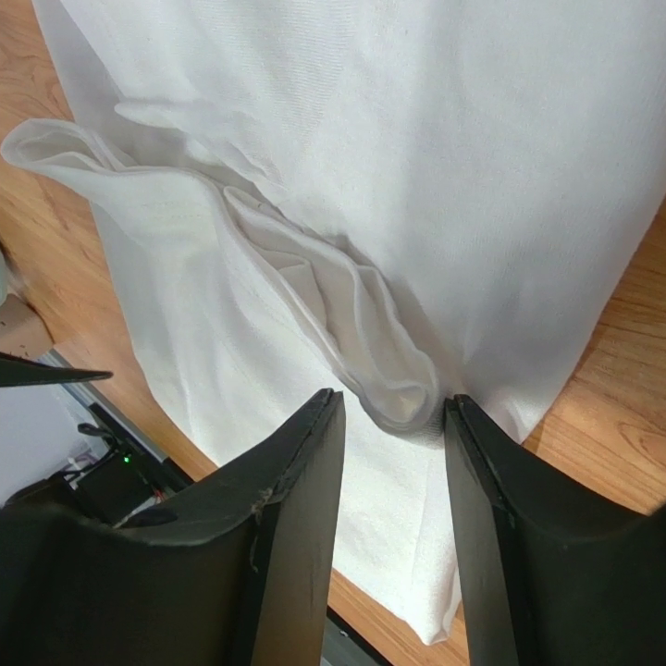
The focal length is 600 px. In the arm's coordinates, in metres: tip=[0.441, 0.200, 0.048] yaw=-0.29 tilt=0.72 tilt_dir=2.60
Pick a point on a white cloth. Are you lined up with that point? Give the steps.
White cloth: pixel (369, 172)
Spot straight below the gripper: (402, 389)
Error right in the picture ≈ -0.026 m
Error up in the picture ≈ 0.044 m
Picture right, in the arm's axes = (cos(yaw), sin(yaw)) = (cos(-0.29), sin(-0.29)) = (0.958, -0.286)
Picture up, in the arm's axes = (-sin(yaw), cos(yaw)) = (0.286, 0.958)
Move = error right * picture right + error up * picture up = -0.026 * (0.958, -0.286) + 0.044 * (0.286, 0.958) = (-0.012, 0.050) m
Target = tip + move = (0.441, 0.200) + (-0.012, 0.050) = (0.429, 0.250) m
Distance to move = sqrt((-0.012)^2 + 0.050^2) = 0.051 m
Lined up (within 0.02 m)? 0.051 >= 0.02, so no
